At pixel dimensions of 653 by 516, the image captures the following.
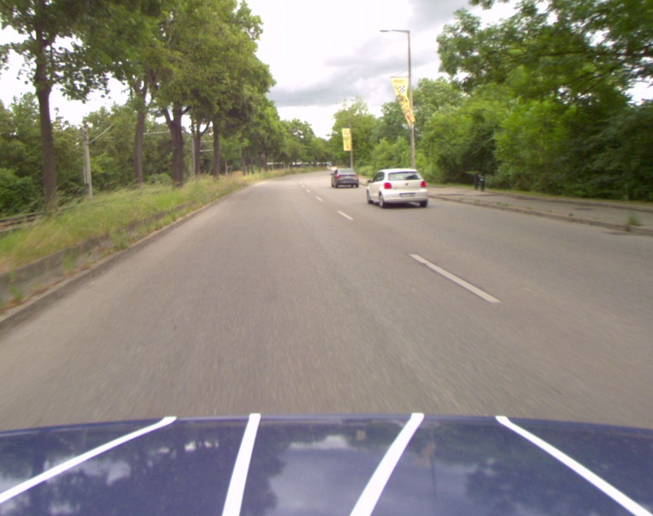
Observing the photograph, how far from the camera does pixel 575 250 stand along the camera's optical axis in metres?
9.20

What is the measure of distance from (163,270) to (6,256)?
98.0 inches

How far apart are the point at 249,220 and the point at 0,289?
34.0 feet

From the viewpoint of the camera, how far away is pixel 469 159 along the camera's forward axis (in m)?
27.2

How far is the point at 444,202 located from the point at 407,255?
37.9 feet

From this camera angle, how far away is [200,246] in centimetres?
1047

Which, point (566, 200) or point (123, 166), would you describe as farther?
point (123, 166)

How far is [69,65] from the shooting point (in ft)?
37.0

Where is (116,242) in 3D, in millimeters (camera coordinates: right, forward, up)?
(-4019, 8686, 242)

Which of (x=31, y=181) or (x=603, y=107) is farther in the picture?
(x=31, y=181)

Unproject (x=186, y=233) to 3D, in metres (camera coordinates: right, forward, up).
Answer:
(-3.76, 12.39, 0.60)

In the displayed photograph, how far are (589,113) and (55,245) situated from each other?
57.9ft

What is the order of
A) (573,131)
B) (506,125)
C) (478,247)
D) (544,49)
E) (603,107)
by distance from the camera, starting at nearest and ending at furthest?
(478,247) < (544,49) < (603,107) < (573,131) < (506,125)

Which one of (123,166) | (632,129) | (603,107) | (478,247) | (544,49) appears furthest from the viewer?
(123,166)

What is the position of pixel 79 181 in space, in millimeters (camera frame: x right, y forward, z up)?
(-22581, 40348, 6628)

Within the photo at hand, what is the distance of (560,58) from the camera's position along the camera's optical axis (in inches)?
659

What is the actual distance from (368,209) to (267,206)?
4551mm

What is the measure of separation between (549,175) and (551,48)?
733 centimetres

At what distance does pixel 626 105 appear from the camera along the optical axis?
49.5 ft

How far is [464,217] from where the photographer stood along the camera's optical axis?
1474 centimetres

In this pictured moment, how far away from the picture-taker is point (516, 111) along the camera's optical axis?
21.8 m

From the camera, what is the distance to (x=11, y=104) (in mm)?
32052

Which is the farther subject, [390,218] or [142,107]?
[142,107]
